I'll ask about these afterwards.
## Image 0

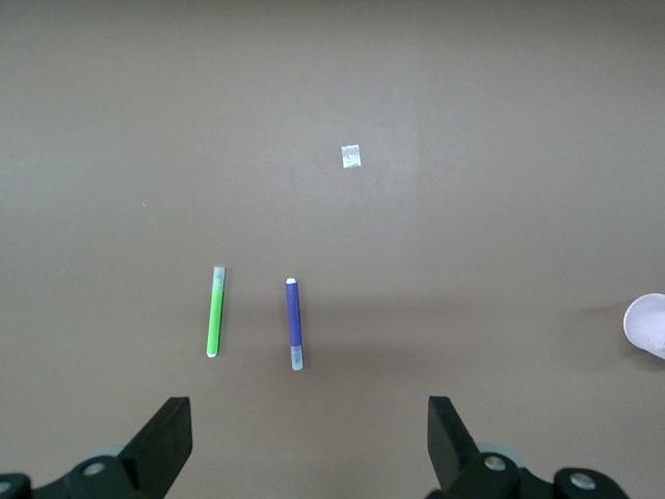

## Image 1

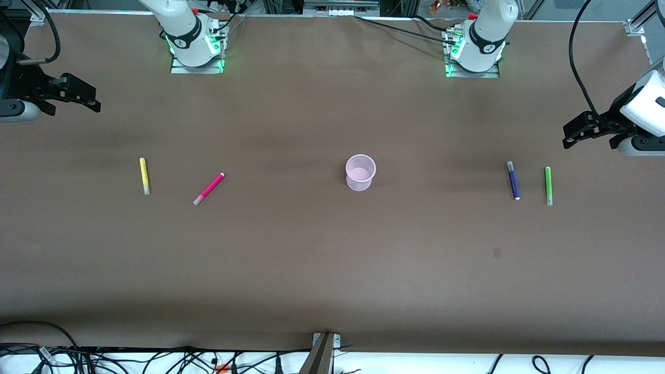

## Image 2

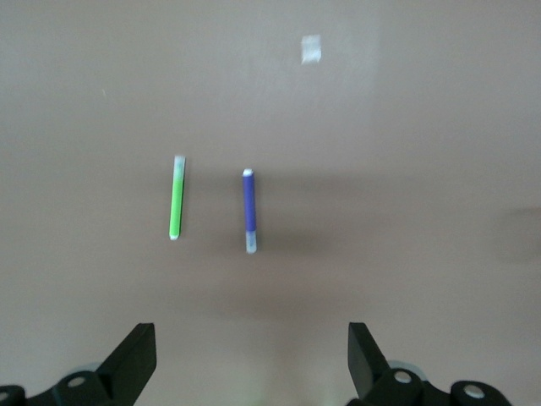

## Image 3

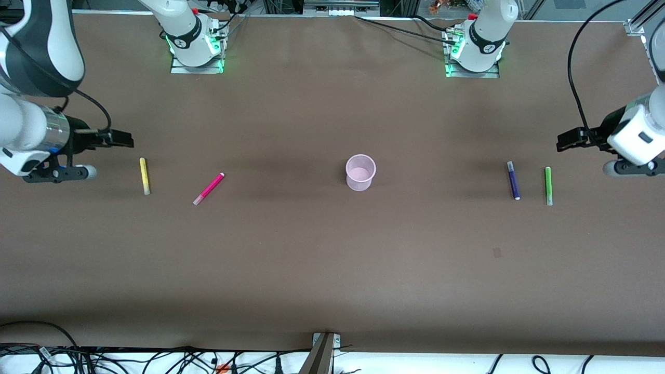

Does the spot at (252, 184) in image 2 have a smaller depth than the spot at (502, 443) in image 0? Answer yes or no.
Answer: yes
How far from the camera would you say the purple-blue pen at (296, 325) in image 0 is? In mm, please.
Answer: 570 millimetres
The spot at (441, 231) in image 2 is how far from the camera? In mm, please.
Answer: 508 millimetres
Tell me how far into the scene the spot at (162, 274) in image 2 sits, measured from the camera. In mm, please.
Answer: 550 millimetres
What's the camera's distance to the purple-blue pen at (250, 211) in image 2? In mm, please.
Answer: 504 millimetres
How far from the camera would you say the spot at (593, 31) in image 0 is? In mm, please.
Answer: 532 millimetres
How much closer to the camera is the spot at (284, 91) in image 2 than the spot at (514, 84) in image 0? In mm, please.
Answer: 78 millimetres
